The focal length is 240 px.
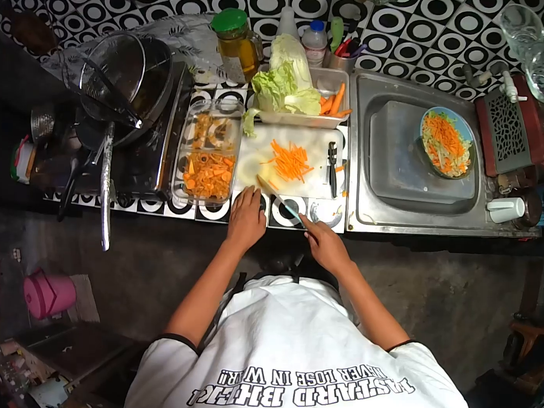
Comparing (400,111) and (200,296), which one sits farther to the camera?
(400,111)

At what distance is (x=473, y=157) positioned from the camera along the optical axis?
479 millimetres

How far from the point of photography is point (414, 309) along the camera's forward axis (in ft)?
4.004

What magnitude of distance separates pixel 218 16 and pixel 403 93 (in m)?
0.600

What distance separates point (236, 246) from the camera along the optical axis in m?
0.503

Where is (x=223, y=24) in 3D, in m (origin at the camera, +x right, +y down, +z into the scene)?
(-0.118, -0.406, 0.422)

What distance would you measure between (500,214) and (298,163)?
71.8cm

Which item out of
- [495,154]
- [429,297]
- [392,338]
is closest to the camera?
[392,338]

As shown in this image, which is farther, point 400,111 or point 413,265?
point 413,265

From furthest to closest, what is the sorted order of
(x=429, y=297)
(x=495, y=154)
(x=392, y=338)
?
(x=429, y=297), (x=495, y=154), (x=392, y=338)

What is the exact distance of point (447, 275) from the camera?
4.263ft

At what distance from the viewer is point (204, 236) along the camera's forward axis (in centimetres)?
140.3

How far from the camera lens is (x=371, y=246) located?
1438 mm

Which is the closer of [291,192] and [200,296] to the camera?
[200,296]

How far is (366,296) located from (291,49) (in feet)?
1.840

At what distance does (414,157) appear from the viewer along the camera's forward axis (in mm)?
567

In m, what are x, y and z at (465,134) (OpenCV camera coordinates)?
(0.557, -0.206, 0.506)

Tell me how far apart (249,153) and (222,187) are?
11.6cm

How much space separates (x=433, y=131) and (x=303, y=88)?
0.359 m

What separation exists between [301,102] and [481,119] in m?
0.694

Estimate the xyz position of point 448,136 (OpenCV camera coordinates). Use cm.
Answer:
(45.1, -17.5, 47.3)

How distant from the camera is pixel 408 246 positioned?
4.347 ft

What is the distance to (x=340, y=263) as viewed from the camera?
18.99 inches
